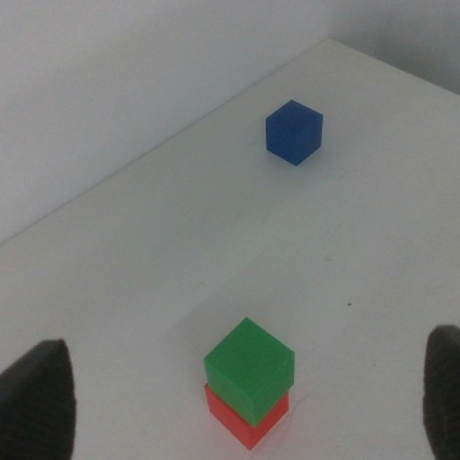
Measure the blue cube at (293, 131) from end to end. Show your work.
Actual size: about 7.8 cm
Endpoints: (266, 118), (320, 145)
Size in the image = sqrt((320 - 266)^2 + (145 - 118)^2) = 60 px
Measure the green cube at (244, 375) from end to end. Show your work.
Actual size: about 6.5 cm
Endpoints: (223, 399), (277, 339)
Size in the image = sqrt((277 - 223)^2 + (399 - 339)^2) = 81 px
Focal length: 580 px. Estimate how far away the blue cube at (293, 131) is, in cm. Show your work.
Distance = focal length * actual size / size in the image = 580 * 7.8 / 60 = 75.4 cm
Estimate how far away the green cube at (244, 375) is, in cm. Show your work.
Distance = focal length * actual size / size in the image = 580 * 6.5 / 81 = 46.5 cm
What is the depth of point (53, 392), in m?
0.11
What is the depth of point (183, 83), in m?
0.72
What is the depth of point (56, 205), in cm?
69.3
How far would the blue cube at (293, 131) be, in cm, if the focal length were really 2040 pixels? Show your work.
Distance = focal length * actual size / size in the image = 2040 * 7.8 / 60 = 265.2 cm
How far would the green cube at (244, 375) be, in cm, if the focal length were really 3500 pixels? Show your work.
Distance = focal length * actual size / size in the image = 3500 * 6.5 / 81 = 280.9 cm
